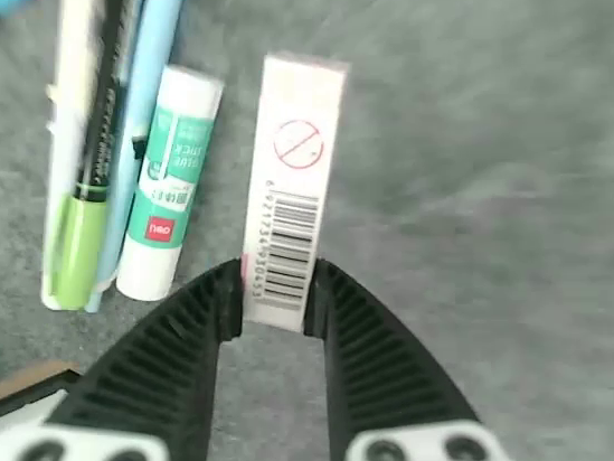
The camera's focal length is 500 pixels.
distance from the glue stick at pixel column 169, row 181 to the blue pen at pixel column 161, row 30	5.1 centimetres.
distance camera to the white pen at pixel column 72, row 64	16.8 centimetres.
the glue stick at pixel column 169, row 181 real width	1.9 centimetres.
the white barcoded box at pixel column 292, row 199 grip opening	1.8 centimetres.
